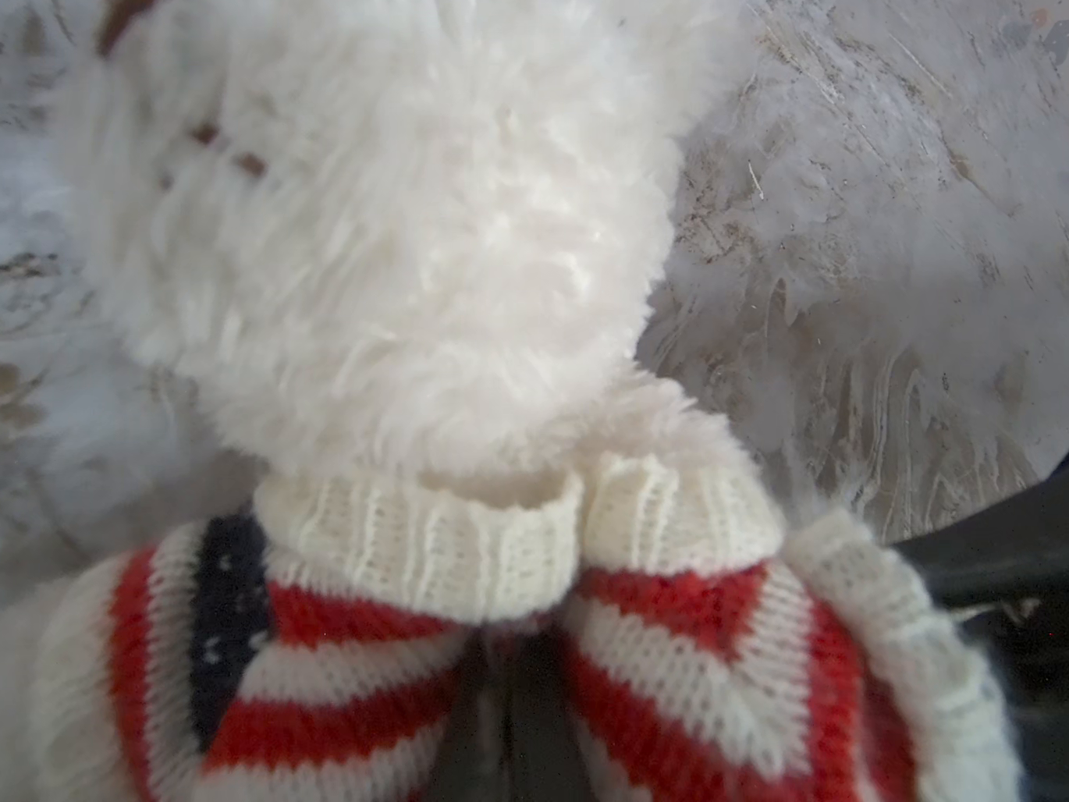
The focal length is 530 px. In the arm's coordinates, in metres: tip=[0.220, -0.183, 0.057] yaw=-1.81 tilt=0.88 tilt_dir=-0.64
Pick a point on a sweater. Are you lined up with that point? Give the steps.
Sweater: pixel (348, 675)
Going straight down, the gripper lands at: (501, 664)
Gap right in the image ≈ -0.029 m
Gap up in the image ≈ 0.003 m
Image right, in the arm's axes = (cos(yaw), sin(yaw)) = (cos(-1.81), sin(-1.81)) = (-0.237, -0.972)
Image up, in the arm's axes = (-sin(yaw), cos(yaw)) = (0.972, -0.237)
Move = gap right × image right + gap up × image up = -0.029 × (-0.237, -0.972) + 0.003 × (0.972, -0.237) = (0.010, 0.027) m
Goal = tip + move = (0.220, -0.183) + (0.010, 0.027) = (0.230, -0.156) m
Distance to move = √(0.010² + 0.027²) = 0.029 m
Lined up (within 0.02 m)? 0.029 ≥ 0.02, so no
